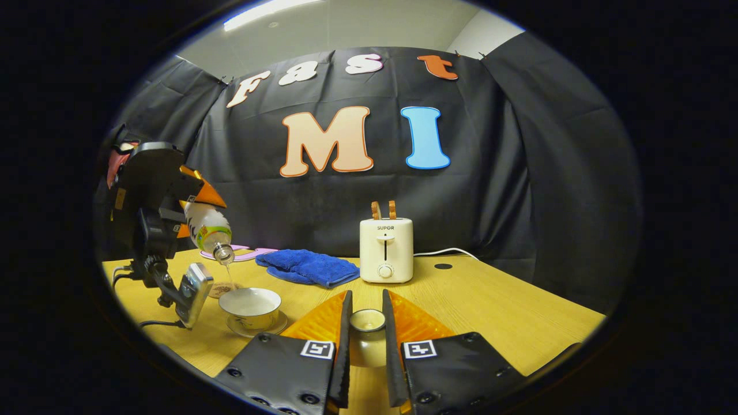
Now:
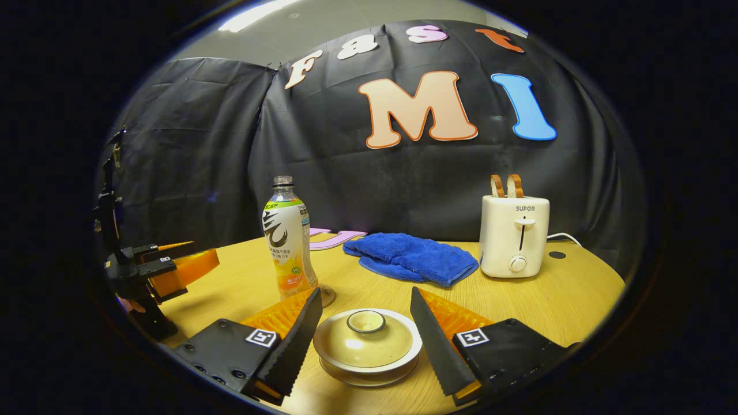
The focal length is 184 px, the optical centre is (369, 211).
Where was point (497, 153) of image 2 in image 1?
[389, 181]
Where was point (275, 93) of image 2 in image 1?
[217, 110]
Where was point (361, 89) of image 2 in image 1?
[284, 120]
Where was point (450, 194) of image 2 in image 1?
[346, 217]
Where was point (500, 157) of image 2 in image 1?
[391, 185]
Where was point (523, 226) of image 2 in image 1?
[385, 241]
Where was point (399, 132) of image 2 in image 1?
[308, 163]
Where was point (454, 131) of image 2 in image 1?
[352, 163]
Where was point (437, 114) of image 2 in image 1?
[341, 148]
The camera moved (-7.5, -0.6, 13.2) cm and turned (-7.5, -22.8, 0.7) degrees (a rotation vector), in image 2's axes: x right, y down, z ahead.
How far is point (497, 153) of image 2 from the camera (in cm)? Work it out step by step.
Match in image 1: (389, 181)
Lens distortion: too large to triangulate
Estimated depth ≈ 46.8 cm
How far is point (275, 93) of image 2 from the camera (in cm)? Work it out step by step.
Match in image 1: (217, 110)
Lens distortion: too large to triangulate
Estimated depth ≈ 87.5 cm
